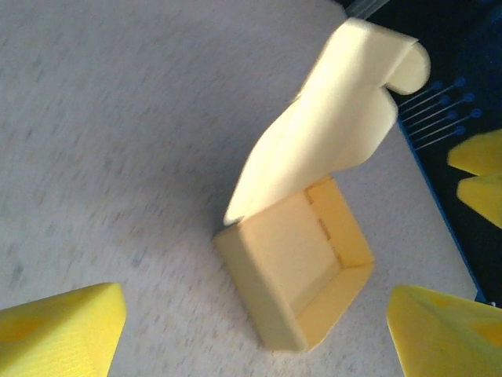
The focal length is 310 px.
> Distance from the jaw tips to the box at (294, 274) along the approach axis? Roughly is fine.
About 0.16 m, forward only.
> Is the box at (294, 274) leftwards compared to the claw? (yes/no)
No.
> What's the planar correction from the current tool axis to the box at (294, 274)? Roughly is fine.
Move 0.04 m to the right and 0.14 m down.
